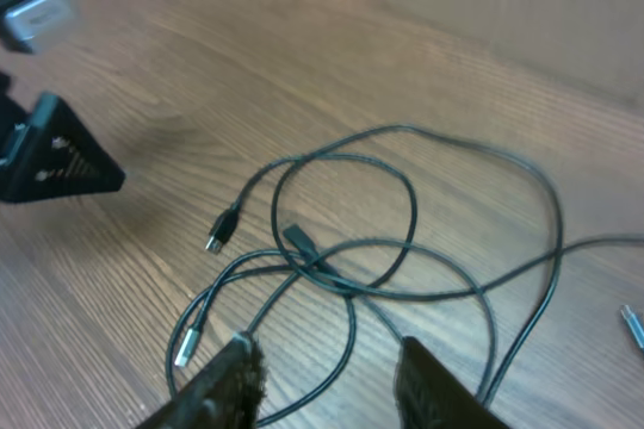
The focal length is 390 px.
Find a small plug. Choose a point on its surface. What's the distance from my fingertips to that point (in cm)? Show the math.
Where the fingertips would meet: pixel (333, 355), depth ~ 9.5 cm
Small plug: pixel (224, 225), depth ~ 34.3 cm
Forward = object depth - fingertip depth = 34.3 - 9.5 = 24.8 cm
Right of the fingertips ~ -9.7 cm
Down from the fingertips ~ -2.3 cm
Total distance = sqrt(forward**2 + right**2 + down**2) = sqrt(24.8**2 + (-9.7)**2 + (-2.3)**2) = 26.7 cm
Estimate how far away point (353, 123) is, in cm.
38.3
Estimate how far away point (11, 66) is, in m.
0.492
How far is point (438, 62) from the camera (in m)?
0.403
